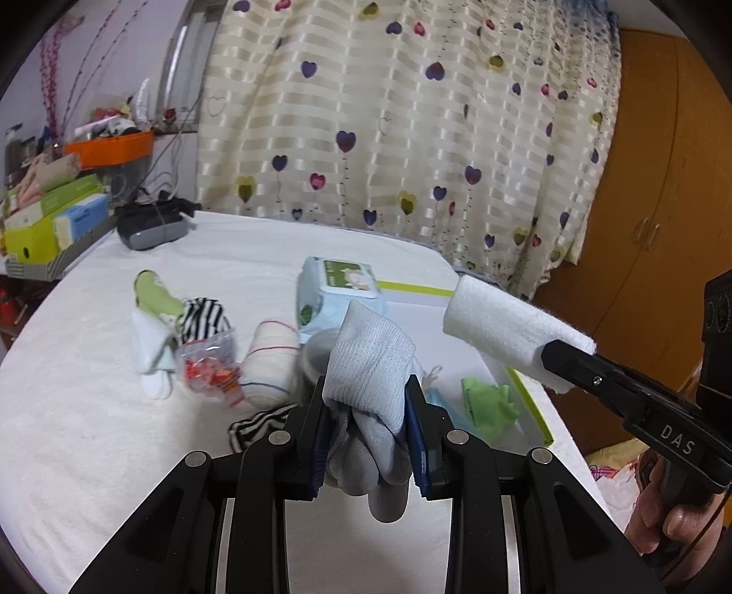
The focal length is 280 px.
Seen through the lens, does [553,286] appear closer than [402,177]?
No

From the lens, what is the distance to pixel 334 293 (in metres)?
0.287

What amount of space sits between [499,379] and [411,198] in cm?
64.1

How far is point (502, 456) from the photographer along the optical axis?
70 mm

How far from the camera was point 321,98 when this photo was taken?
0.580m

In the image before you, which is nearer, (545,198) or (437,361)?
(437,361)

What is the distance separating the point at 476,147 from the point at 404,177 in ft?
0.904

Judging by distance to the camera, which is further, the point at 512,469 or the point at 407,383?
the point at 407,383

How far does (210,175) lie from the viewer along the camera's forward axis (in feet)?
1.826

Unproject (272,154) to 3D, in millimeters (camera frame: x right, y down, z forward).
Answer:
(-237, -401, 616)

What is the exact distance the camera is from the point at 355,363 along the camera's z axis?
0.100m

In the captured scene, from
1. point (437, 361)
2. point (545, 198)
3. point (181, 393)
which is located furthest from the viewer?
point (545, 198)

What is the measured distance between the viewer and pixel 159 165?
1.973 ft

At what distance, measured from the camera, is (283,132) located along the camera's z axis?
591 millimetres

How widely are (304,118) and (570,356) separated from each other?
0.750 meters

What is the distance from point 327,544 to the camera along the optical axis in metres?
0.149

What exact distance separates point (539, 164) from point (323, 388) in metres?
1.045

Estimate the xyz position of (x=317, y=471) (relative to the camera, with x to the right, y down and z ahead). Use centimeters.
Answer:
(-1.4, 4.7, 7.2)

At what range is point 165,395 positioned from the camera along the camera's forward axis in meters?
0.204

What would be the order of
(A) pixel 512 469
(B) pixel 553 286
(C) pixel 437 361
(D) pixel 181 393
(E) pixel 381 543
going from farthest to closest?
1. (B) pixel 553 286
2. (C) pixel 437 361
3. (D) pixel 181 393
4. (E) pixel 381 543
5. (A) pixel 512 469

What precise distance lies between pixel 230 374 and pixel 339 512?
0.146 meters

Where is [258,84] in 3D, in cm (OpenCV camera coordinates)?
(-26.0, -55.1, 48.4)

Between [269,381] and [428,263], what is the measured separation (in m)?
0.465
